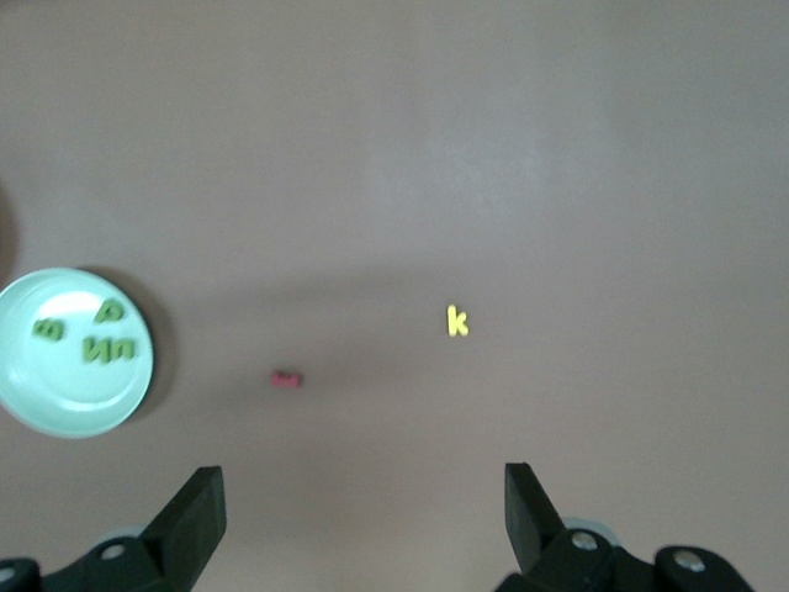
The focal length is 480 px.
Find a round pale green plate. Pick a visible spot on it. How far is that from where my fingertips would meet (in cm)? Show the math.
Where the fingertips would meet: pixel (365, 471), depth ≈ 16.4 cm
Round pale green plate: pixel (72, 382), depth ≈ 57.1 cm
Ahead = object depth - fingertip depth = 57.1 - 16.4 = 40.7 cm
Right of the fingertips ≈ -38.2 cm
Down from the fingertips ≈ 4.3 cm
Straight-line distance = sqrt(ahead^2 + right^2 + down^2) = sqrt(40.7^2 + (-38.2)^2 + 4.3^2) = 56.0 cm
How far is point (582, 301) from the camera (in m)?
0.55
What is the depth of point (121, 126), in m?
0.53
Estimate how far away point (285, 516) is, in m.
0.60
